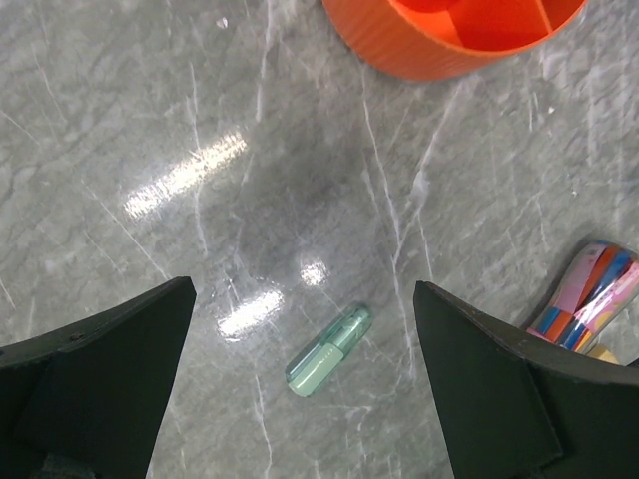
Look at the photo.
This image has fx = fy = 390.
what's the real distance point (563,179) to point (377,444)

around 27.7 centimeters

How far off is point (563,179) from whoever took this picture?

around 32.0 centimeters

Find the real distance, not the image one, between point (189,231) and point (447,122).

around 21.0 centimeters

How far from point (506,397) is point (217,364)?

around 26.4 centimeters

